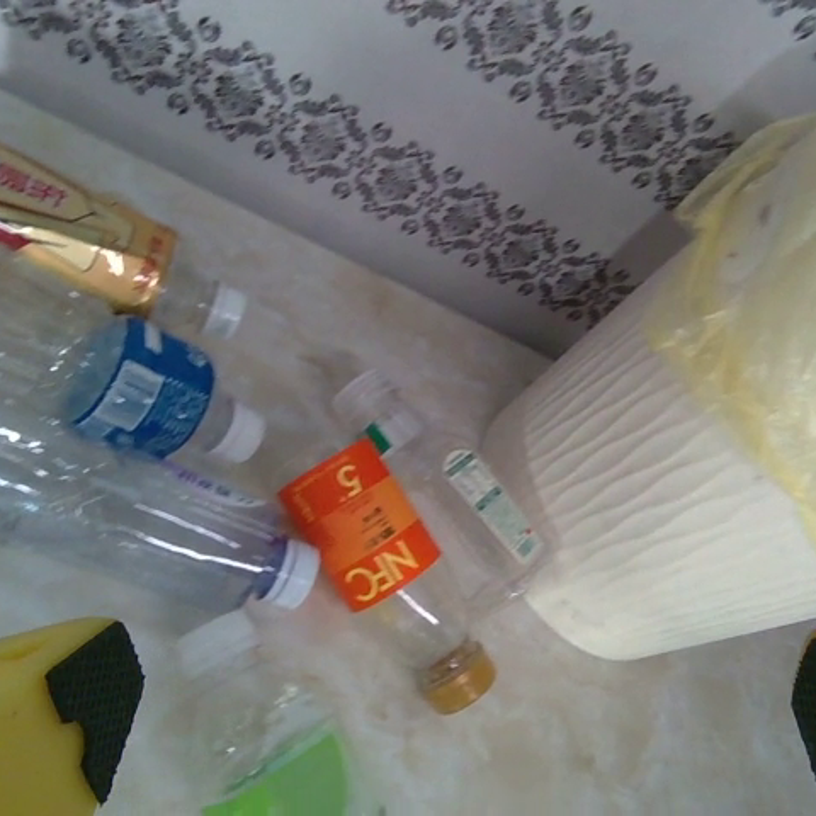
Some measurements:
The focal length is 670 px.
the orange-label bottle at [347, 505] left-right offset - Left: 2.3 in.
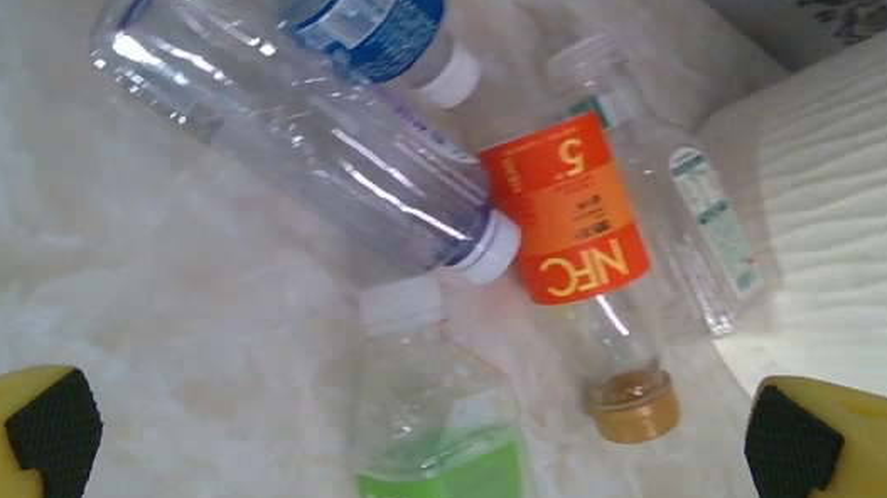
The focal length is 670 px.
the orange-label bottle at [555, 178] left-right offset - Right: 2.3 in.
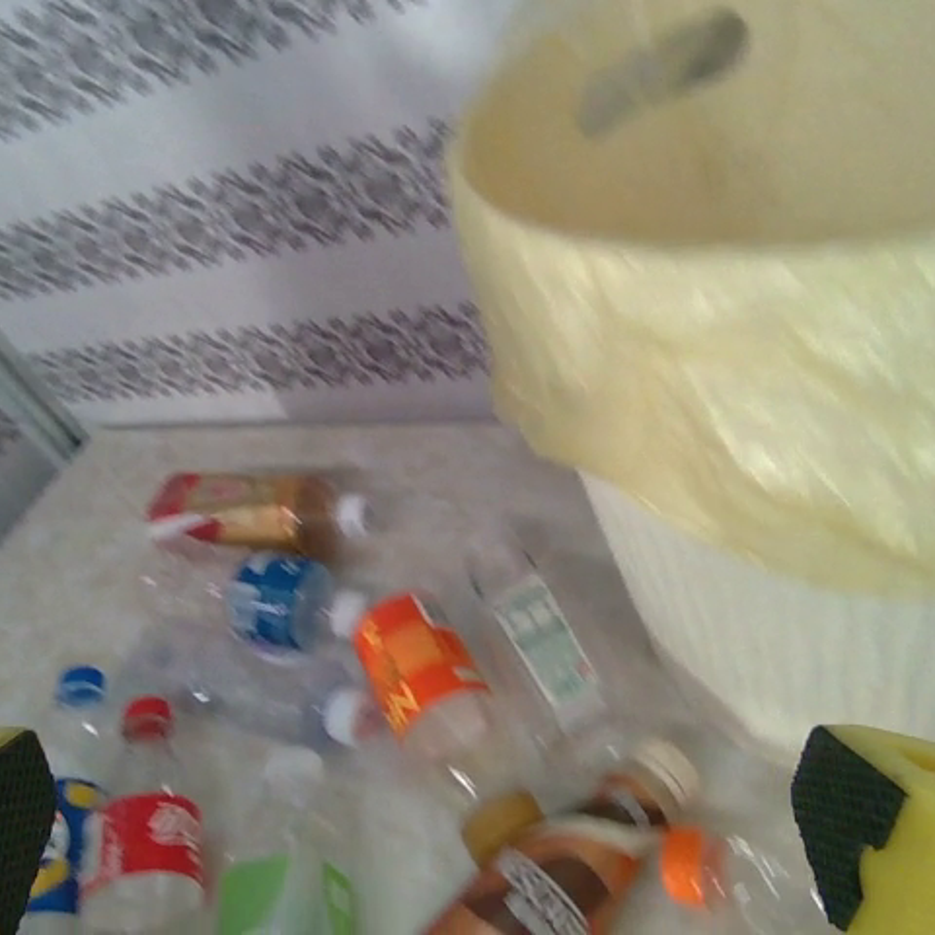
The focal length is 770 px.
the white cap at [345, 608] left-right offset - Left: 1.9 in.
